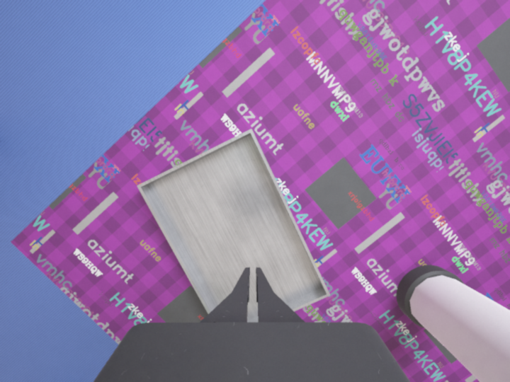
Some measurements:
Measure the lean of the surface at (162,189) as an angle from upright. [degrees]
90
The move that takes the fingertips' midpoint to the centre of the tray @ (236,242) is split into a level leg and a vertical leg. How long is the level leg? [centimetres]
3.2
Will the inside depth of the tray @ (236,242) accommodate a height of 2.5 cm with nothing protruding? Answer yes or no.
no
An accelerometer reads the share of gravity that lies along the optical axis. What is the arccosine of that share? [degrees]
7
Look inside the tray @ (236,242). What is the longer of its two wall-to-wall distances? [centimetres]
24.5
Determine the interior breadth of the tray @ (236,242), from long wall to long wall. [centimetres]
16.0
